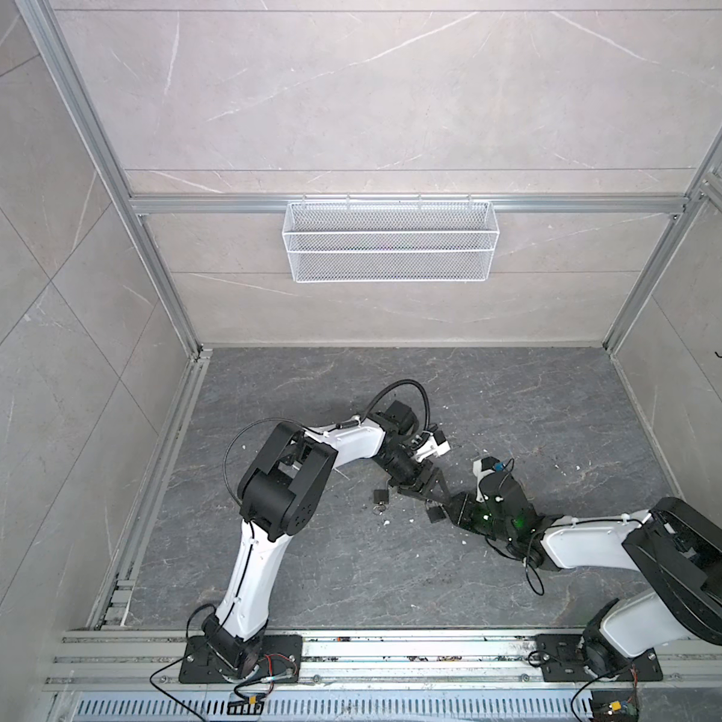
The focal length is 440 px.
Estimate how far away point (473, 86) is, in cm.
77.9
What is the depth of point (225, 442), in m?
1.03
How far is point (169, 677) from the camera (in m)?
0.73
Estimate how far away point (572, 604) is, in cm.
81.5
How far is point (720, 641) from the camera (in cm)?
44.2
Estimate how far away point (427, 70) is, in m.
0.76
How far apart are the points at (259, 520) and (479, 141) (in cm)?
79.0
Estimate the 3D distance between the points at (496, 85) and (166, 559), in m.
1.08
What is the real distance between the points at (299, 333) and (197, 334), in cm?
29.0
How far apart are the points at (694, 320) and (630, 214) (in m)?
0.27
